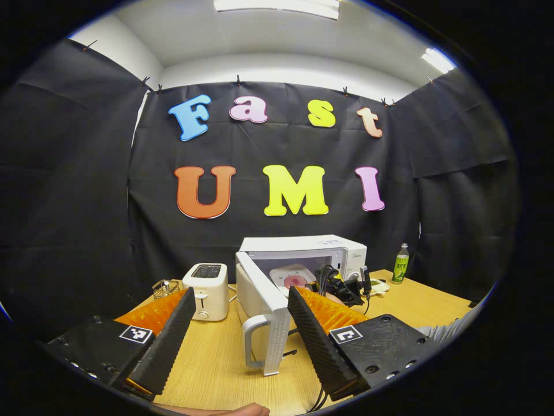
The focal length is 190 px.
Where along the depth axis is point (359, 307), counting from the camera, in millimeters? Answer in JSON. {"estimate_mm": 527}
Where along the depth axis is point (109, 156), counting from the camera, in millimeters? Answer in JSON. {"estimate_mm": 573}
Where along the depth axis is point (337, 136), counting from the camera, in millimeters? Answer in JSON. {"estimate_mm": 1039}
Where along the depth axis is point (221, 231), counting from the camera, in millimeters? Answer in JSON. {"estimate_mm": 884}
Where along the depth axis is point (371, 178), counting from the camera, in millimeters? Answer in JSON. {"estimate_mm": 1030}
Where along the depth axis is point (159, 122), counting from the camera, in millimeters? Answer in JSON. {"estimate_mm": 835}
